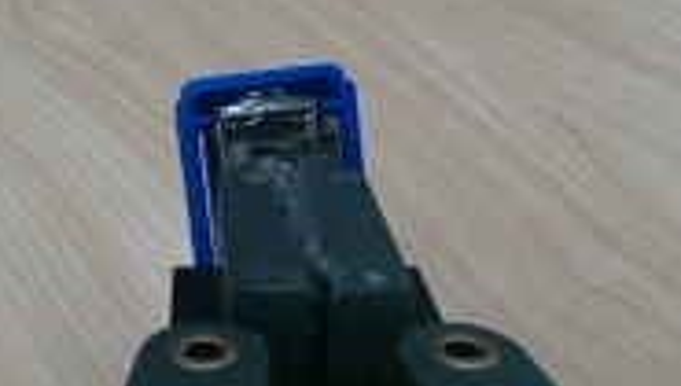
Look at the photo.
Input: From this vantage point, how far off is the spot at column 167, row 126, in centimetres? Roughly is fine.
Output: approx. 28 cm
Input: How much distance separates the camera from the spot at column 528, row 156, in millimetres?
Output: approx. 261 mm
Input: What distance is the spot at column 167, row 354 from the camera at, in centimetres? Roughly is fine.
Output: approx. 7 cm
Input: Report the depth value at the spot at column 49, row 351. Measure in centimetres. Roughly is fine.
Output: approx. 21 cm
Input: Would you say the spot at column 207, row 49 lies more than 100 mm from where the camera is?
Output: yes
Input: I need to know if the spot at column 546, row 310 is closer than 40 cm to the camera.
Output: yes
